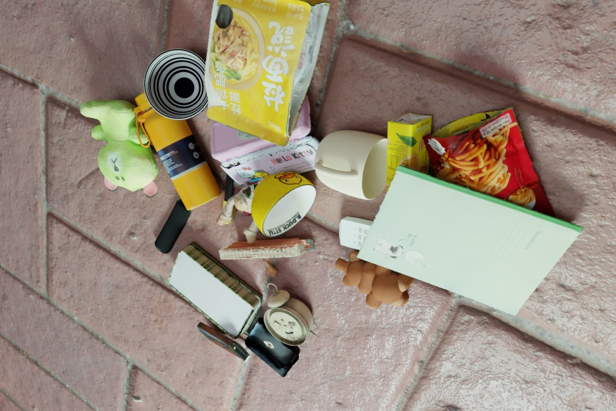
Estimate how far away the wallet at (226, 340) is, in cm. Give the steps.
Opposite edges: (197, 325), (248, 356)
Real span: about 13.0 cm
Span in the image = sqrt((248 - 197)^2 + (356 - 325)^2) = 60 px
Focal length: about 520 px
Distance from the camera = focal length * real span / span in the image = 520 * 13.0 / 60 = 112.7 cm
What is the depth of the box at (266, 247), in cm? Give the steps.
Opposite edges: (218, 251), (314, 246)
Real span: about 17.9 cm
Span in the image = sqrt((314 - 218)^2 + (251 - 246)^2) = 96 px
Distance from the camera = focal length * real span / span in the image = 520 * 17.9 / 96 = 97.0 cm
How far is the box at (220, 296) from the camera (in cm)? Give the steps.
Opposite edges: (175, 259), (255, 323)
Real span: about 21.6 cm
Span in the image = sqrt((255 - 175)^2 + (323 - 259)^2) = 102 px
Distance from the camera = focal length * real span / span in the image = 520 * 21.6 / 102 = 110.1 cm
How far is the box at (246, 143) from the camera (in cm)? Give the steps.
Opposite edges: (209, 145), (309, 117)
Real span: about 17.6 cm
Span in the image = sqrt((309 - 209)^2 + (145 - 117)^2) = 104 px
Distance from the camera = focal length * real span / span in the image = 520 * 17.6 / 104 = 88.0 cm
